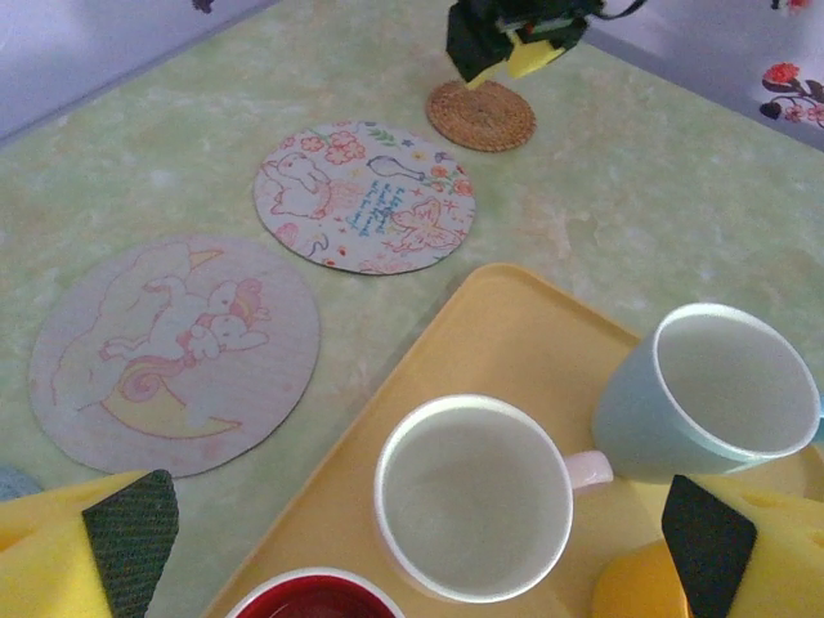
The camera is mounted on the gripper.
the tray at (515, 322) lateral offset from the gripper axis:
3in to the right
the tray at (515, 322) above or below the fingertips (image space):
above
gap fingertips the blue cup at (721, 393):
10in
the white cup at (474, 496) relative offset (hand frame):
1in to the right; 6in down; 5in forward
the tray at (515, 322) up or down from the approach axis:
down
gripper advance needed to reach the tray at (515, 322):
10in
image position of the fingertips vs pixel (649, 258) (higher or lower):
lower
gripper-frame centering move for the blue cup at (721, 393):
7in to the right; 4in down
